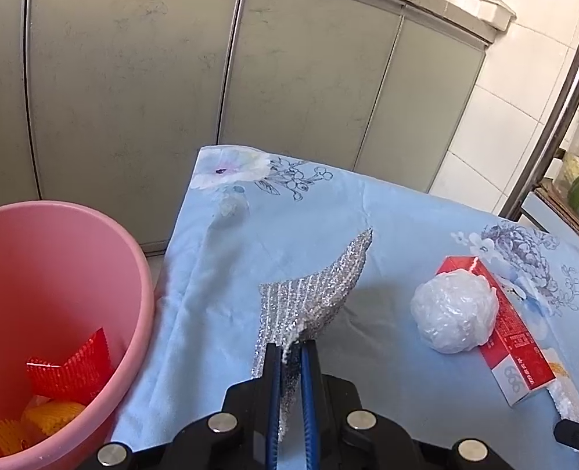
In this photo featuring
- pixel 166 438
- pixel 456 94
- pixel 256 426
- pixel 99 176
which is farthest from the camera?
pixel 456 94

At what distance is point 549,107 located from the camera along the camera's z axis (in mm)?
752

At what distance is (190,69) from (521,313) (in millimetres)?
659

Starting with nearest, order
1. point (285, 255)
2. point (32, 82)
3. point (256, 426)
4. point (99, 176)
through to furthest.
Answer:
point (256, 426)
point (285, 255)
point (32, 82)
point (99, 176)

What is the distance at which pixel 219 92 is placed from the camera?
0.677 m

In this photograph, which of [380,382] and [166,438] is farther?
[380,382]

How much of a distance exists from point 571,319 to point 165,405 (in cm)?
40.3

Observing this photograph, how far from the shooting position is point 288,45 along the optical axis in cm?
67.0

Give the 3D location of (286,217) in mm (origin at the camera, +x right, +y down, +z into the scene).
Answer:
(-3, -15, 316)

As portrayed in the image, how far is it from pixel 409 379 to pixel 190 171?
0.675 metres

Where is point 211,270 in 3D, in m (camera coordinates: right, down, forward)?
(-0.052, 0.023, 0.234)

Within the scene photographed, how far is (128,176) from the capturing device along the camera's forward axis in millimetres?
700

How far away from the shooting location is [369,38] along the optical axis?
72.7cm

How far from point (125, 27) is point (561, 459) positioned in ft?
2.621

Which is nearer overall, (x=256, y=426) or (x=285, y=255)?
(x=256, y=426)

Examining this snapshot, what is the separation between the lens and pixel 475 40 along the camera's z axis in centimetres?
84.1

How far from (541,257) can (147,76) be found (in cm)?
70.2

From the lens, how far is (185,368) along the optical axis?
0.573ft

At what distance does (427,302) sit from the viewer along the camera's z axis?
22.0 centimetres

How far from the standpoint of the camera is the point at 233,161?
0.357 m

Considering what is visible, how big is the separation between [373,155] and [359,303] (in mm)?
800

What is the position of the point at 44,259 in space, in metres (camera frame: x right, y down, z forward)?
(-0.218, 0.017, 0.264)

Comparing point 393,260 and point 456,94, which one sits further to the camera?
point 456,94
